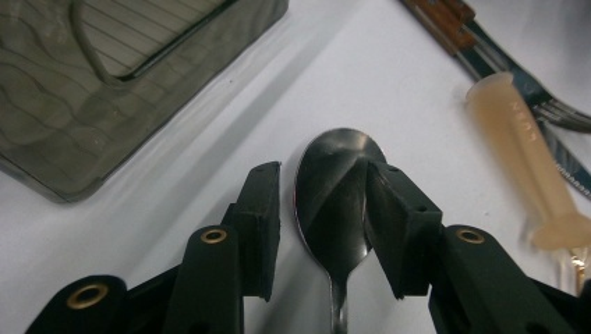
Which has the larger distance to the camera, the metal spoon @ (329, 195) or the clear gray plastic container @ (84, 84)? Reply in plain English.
Of the metal spoon @ (329, 195) and the clear gray plastic container @ (84, 84), the more remote from the camera is the metal spoon.

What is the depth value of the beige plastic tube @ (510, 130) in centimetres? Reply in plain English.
The scene depth at the beige plastic tube @ (510, 130) is 13.1 cm.

